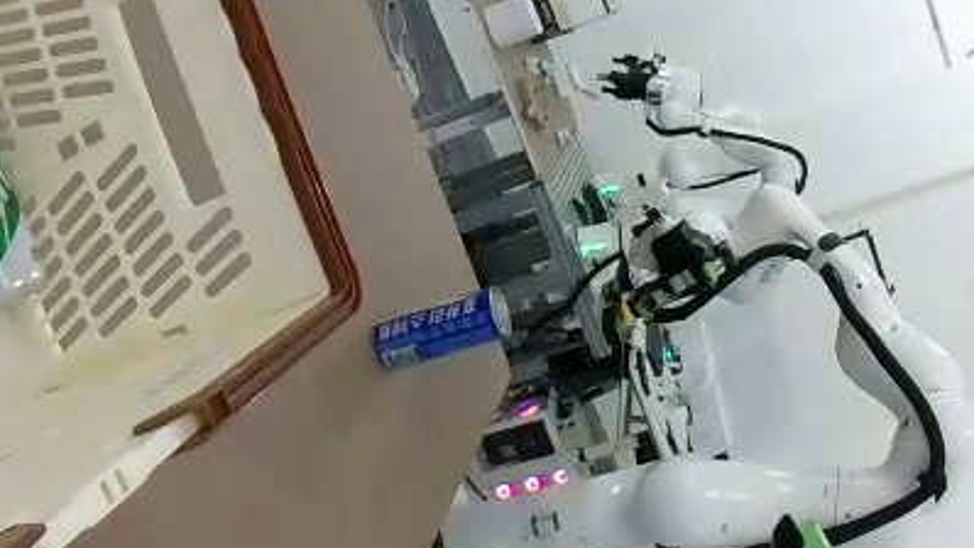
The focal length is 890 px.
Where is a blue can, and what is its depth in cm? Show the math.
Pixel: (466, 321)
Edges: (375, 348), (507, 311)
Apparent span = sqrt((507 - 375)^2 + (348 - 311)^2) = 137 px
Physical span ≈ 13.6 cm
Depth = focal length * physical span / apparent span = 890 * 13.6 / 137 = 88.4 cm
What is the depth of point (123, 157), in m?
0.405
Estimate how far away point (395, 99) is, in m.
1.141
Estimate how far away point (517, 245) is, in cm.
282.2
